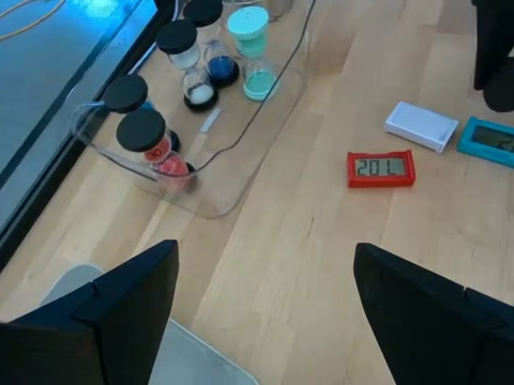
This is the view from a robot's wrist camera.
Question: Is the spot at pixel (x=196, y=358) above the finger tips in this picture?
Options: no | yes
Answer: no

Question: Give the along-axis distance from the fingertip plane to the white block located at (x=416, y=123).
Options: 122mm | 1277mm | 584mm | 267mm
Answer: 267mm

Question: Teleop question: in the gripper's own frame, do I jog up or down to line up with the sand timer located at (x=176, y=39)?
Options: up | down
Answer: up

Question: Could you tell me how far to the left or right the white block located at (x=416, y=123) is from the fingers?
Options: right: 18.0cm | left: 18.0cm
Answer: right: 18.0cm

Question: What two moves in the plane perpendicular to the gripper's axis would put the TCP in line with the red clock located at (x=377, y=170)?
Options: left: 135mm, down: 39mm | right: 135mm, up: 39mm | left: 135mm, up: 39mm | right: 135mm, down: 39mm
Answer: right: 135mm, down: 39mm

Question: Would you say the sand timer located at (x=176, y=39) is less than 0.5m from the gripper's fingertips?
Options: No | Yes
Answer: Yes

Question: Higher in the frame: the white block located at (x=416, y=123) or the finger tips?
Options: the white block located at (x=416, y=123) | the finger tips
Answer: the white block located at (x=416, y=123)

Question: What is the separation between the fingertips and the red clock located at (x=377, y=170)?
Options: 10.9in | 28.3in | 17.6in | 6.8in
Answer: 10.9in

